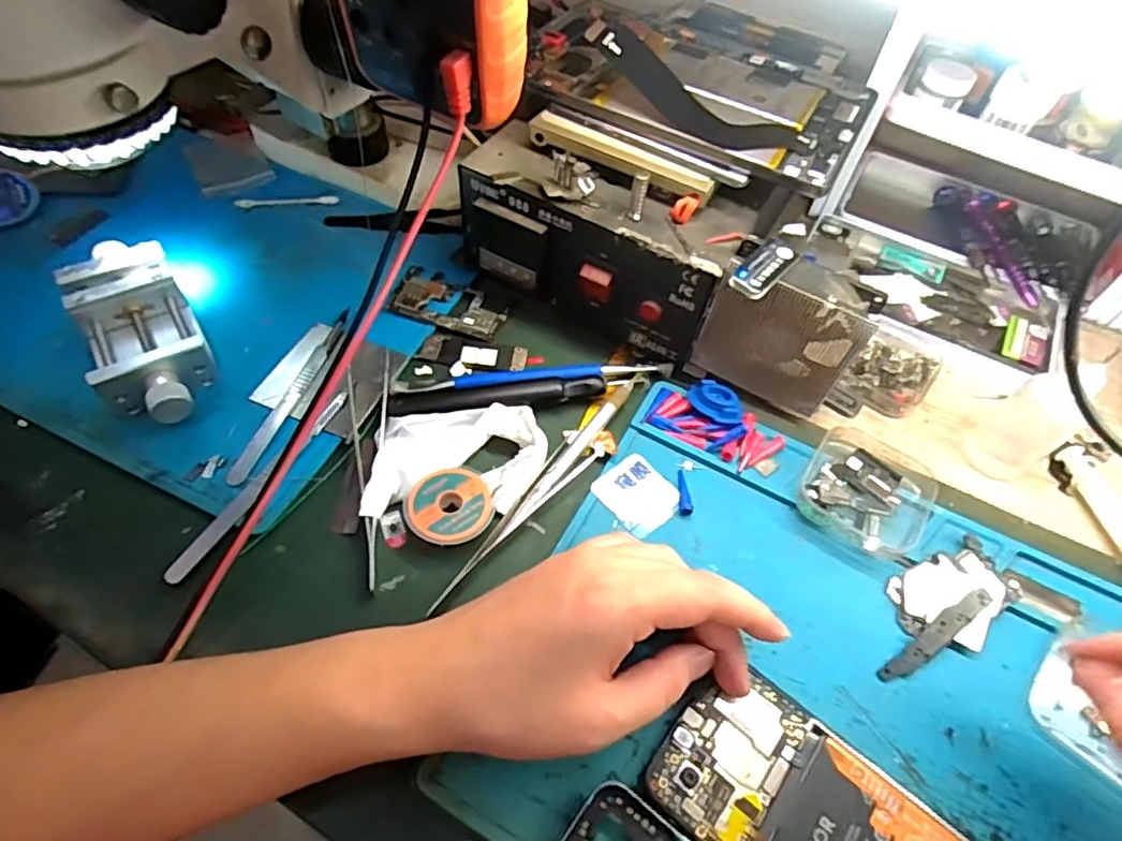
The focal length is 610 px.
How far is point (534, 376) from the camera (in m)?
0.368
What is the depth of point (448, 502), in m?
0.315
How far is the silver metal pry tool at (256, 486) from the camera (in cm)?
32.5
